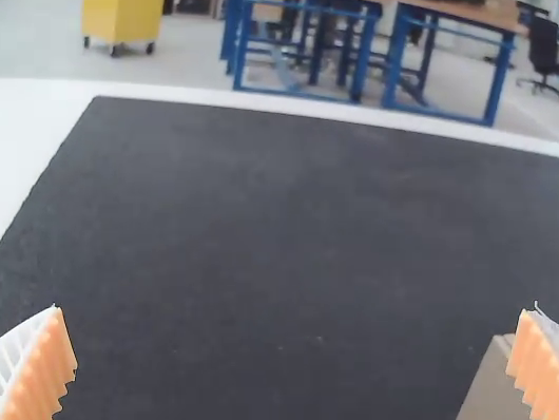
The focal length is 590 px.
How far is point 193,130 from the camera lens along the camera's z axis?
0.826 meters

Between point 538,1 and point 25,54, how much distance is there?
6002 millimetres

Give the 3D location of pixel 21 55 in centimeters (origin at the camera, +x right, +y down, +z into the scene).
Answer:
(-223.5, -135.0, 438.3)

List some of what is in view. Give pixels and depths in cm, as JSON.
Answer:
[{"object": "yellow cart", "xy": [123, 1], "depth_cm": 437.3}]

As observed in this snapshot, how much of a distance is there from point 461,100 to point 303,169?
12.971 feet

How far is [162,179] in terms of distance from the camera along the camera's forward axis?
2.165ft

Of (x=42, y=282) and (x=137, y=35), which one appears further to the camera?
(x=137, y=35)

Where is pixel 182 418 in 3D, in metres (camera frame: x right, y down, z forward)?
(-0.061, 0.130, 0.341)

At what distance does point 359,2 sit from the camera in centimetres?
303.4

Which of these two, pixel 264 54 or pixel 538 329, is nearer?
pixel 538 329

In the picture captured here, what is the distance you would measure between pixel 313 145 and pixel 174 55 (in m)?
4.284

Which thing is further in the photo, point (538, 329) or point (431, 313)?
point (431, 313)

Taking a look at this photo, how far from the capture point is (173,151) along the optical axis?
744 mm

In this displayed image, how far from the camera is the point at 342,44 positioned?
4.455 metres

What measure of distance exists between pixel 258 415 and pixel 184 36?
5.764m

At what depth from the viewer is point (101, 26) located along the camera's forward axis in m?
4.531

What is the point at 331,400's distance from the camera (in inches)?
14.85

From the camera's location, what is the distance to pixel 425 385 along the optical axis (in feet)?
1.323
